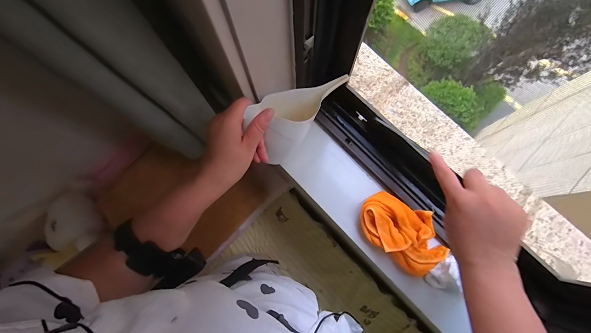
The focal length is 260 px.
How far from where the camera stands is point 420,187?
1.570ft

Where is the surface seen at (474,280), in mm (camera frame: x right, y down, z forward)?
(210, 134, 311)

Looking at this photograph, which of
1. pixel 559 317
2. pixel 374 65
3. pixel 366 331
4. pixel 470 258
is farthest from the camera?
pixel 366 331

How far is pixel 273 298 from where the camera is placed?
1.219 feet

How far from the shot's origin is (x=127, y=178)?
788 millimetres

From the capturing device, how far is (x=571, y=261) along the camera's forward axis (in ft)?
1.671

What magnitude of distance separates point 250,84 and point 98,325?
1.010ft

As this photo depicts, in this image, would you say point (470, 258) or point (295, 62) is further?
point (295, 62)

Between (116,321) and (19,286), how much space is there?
0.522 ft

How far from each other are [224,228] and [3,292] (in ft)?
1.795

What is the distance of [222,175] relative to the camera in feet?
1.096

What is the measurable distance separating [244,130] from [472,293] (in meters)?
0.341

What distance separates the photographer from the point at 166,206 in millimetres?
328

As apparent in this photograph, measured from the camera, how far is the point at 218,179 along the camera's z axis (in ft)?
1.094

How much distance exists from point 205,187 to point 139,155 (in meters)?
0.567

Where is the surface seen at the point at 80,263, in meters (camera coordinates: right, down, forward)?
(-0.248, 0.112, 0.304)

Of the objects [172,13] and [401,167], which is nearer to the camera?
[172,13]

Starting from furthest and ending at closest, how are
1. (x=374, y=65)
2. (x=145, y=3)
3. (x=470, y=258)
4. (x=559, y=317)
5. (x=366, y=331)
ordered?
(x=366, y=331)
(x=374, y=65)
(x=559, y=317)
(x=145, y=3)
(x=470, y=258)

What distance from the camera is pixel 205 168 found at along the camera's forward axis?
331 mm

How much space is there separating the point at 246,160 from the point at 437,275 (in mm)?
373

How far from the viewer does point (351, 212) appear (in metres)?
0.505

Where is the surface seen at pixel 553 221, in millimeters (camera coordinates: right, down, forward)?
(523, 112, 535)

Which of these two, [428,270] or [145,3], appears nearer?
[145,3]
